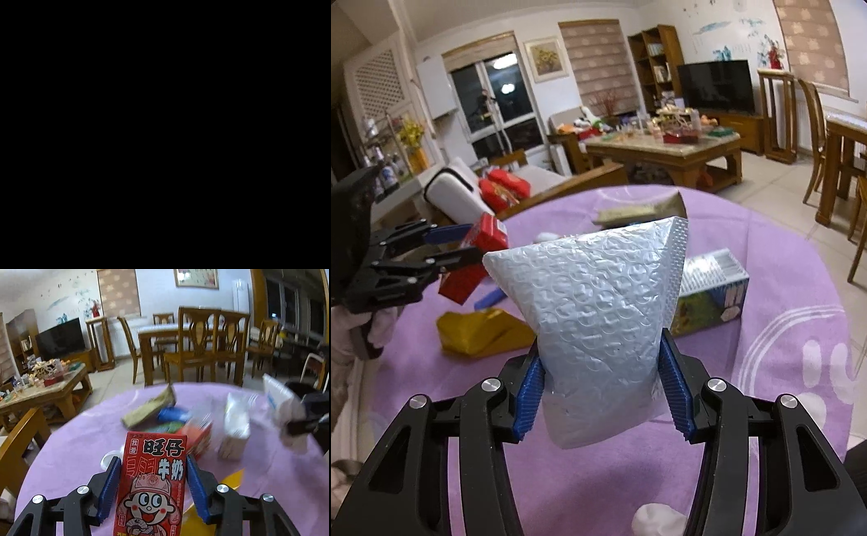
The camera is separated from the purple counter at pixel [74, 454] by 0.24 m.
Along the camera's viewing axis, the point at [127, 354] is 3.35 m out.
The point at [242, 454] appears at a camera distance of 0.22 m.
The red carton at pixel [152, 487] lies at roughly 0.10 m from the camera.
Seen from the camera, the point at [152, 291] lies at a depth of 2.74 m.
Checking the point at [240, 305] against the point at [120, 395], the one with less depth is the point at [120, 395].
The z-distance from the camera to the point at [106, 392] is 2.07 m.
